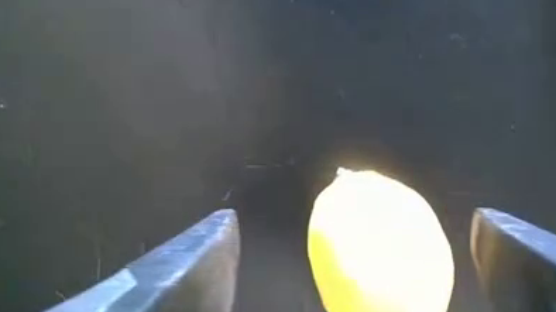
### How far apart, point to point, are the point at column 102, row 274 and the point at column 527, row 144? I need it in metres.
About 0.190 metres.

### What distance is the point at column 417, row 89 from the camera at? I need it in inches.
About 7.5 inches.

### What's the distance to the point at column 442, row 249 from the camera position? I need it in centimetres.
About 16.1 centimetres.

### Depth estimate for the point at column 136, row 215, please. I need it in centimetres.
About 20.1 centimetres.

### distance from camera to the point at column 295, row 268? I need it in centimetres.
About 19.7 centimetres.

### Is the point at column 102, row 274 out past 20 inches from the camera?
No.

